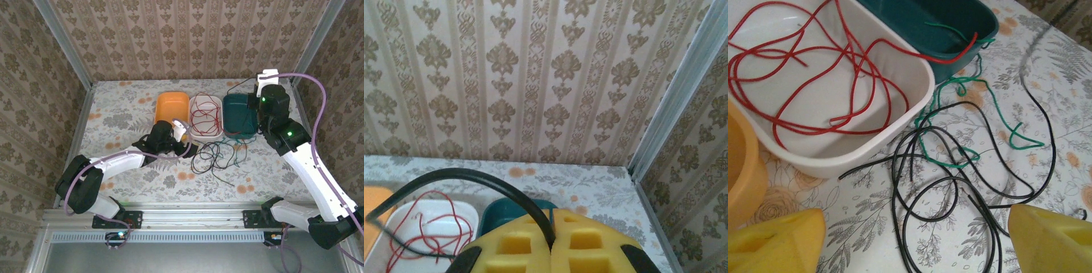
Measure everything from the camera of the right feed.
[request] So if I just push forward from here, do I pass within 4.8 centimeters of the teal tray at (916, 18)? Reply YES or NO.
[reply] NO
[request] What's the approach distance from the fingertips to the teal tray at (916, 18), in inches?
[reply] 13.6 inches
